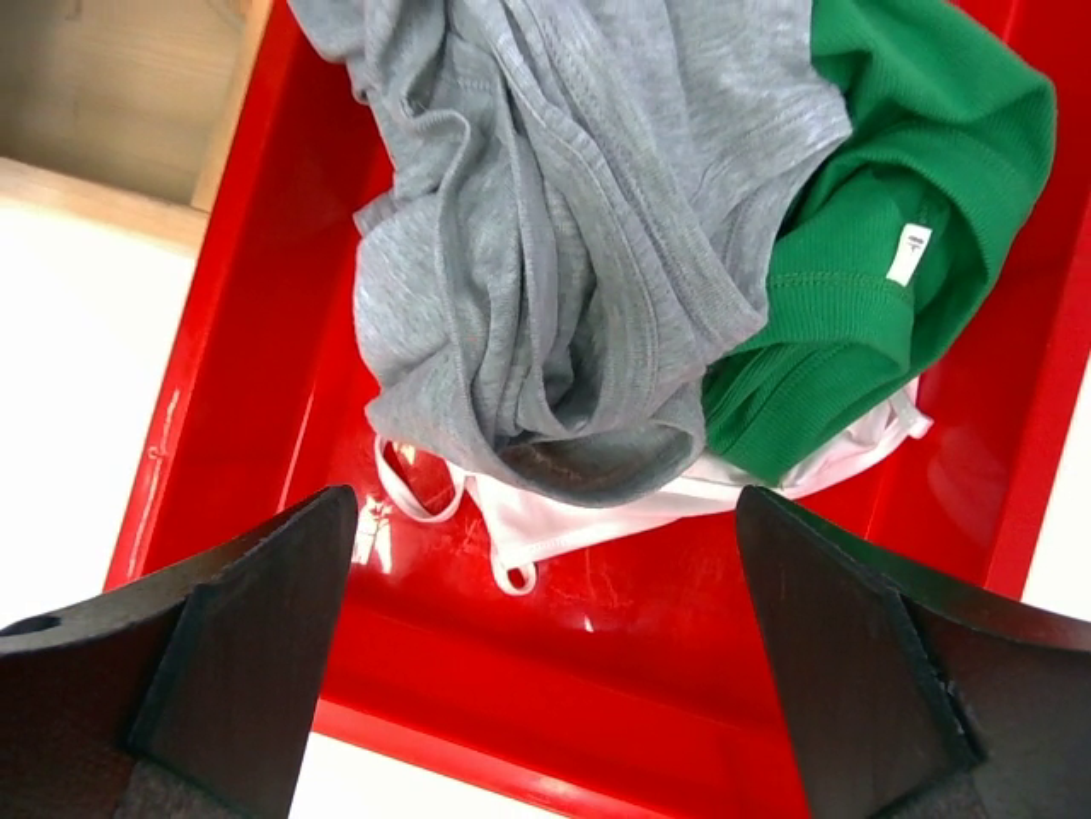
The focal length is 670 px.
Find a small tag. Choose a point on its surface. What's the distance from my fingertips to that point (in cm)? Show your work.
Where the fingertips would meet: at (544, 504), depth ≈ 14.9 cm
Small tag: at (914, 234), depth ≈ 20.9 cm
Forward = object depth - fingertip depth = 20.9 - 14.9 = 6.0 cm
Right of the fingertips ≈ 11.6 cm
Down from the fingertips ≈ -7.7 cm
Distance = √(forward² + right² + down²) = √(6.0² + 11.6² + (-7.7)²) = 15.2 cm
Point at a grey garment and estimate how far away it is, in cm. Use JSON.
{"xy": [604, 157], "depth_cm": 16.4}
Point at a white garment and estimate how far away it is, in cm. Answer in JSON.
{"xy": [532, 528], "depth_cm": 27.7}
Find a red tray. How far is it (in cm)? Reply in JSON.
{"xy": [607, 691], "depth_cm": 27.9}
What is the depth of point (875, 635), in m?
0.09
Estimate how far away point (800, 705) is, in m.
0.11
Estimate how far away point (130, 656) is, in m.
0.07
